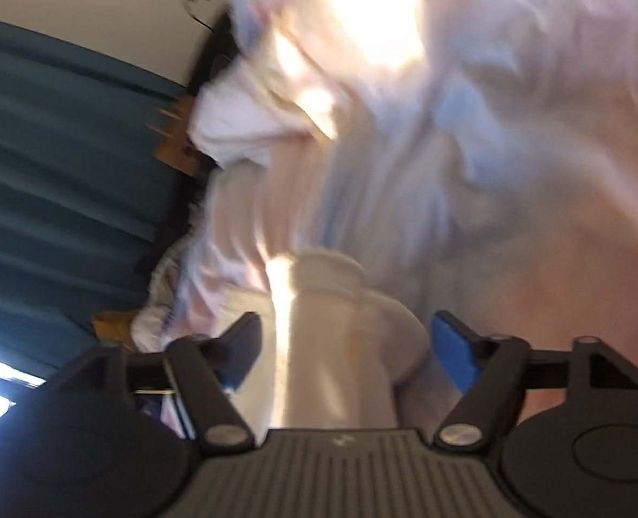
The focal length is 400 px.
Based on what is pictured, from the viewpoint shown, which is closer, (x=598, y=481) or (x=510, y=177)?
(x=598, y=481)

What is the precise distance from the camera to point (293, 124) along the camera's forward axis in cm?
47.1

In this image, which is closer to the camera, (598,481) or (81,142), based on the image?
(598,481)

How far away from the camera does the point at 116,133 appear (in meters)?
1.638

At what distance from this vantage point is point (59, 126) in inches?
58.59

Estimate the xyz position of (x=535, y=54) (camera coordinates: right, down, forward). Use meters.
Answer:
(0.123, -0.116, 0.183)

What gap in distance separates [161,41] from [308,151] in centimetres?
153.9

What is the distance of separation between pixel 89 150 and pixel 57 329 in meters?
0.798

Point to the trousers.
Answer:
[333, 322]

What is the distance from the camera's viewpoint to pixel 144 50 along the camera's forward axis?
5.181 feet

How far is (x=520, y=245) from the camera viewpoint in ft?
0.606

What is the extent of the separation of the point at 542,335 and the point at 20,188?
1865 millimetres

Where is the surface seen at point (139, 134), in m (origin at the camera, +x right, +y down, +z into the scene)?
(-0.856, -0.569, 1.697)

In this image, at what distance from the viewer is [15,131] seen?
136.5 centimetres

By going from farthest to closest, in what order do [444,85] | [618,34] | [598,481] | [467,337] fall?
[444,85] → [618,34] → [467,337] → [598,481]

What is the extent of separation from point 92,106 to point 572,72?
1.968 meters

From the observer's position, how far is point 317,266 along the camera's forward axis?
17.8cm

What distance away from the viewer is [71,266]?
1.443 m
